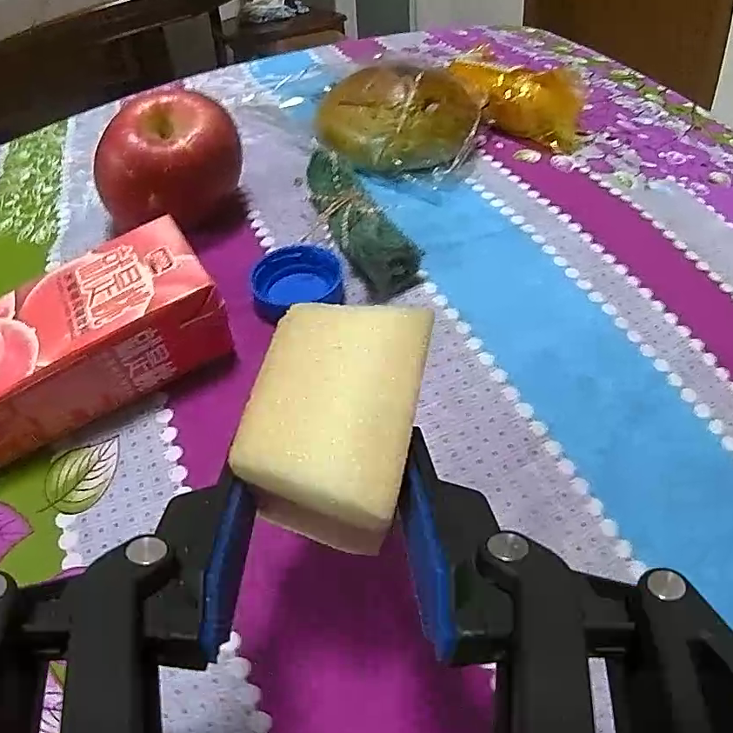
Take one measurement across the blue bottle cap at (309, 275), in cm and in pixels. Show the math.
Actual size ≈ 4.1 cm
Opposite edges: (251, 293), (342, 266)
Apparent size = √((342 − 251)² + (293 − 266)²) = 95 px
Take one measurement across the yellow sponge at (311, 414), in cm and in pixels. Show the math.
Actual size ≈ 3.2 cm
Opposite edges: (248, 401), (410, 435)
Apparent size = √((410 − 248)² + (435 − 401)²) = 166 px
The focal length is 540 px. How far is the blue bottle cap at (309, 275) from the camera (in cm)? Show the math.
Depth = focal length × actual size ÷ apparent size = 540 × 4.1 ÷ 95 = 23.3 cm
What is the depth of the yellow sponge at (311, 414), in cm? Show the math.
Depth = focal length × actual size ÷ apparent size = 540 × 3.2 ÷ 166 = 10.4 cm
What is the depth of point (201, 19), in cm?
181.8
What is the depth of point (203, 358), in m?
0.201
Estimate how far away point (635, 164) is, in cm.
29.3
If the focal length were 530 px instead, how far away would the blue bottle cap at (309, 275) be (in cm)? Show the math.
Depth = focal length × actual size ÷ apparent size = 530 × 4.1 ÷ 95 = 22.9 cm
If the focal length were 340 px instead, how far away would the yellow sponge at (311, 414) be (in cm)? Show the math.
Depth = focal length × actual size ÷ apparent size = 340 × 3.2 ÷ 166 = 6.6 cm
